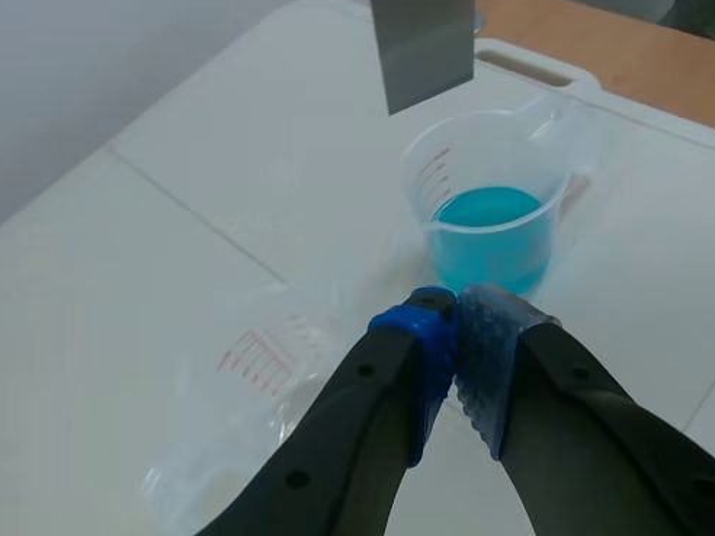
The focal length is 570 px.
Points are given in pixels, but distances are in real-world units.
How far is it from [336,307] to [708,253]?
23.8 centimetres

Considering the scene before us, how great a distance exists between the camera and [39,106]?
66.0 centimetres

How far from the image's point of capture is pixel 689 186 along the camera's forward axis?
0.37 metres

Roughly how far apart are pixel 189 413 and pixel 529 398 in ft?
1.03

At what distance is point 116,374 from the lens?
0.40 m

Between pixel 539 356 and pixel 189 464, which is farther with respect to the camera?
pixel 189 464

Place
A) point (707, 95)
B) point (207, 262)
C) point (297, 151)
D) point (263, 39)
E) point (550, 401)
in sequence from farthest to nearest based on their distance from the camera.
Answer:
point (707, 95), point (263, 39), point (297, 151), point (207, 262), point (550, 401)

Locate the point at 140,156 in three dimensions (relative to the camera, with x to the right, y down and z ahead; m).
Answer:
(-0.194, -0.100, 0.534)

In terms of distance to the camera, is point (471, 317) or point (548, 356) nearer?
point (548, 356)

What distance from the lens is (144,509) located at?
0.34 meters

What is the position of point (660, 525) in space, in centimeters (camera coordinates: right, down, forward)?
(3.4, 2.9, 6.0)

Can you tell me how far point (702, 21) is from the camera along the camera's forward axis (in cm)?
120.4

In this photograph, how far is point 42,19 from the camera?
2.060 ft

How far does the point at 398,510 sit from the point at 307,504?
256 mm

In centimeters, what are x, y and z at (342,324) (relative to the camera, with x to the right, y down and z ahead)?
(-0.9, 3.7, 37.6)

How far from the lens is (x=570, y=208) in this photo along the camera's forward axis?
38.3cm

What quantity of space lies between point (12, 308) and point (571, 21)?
813 millimetres

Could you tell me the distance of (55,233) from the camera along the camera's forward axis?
502 millimetres

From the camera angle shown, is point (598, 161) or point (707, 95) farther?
point (707, 95)

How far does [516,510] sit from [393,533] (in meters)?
0.07

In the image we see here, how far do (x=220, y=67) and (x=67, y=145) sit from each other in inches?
9.40

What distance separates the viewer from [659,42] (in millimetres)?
774

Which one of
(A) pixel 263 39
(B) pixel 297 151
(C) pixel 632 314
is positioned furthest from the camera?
(A) pixel 263 39
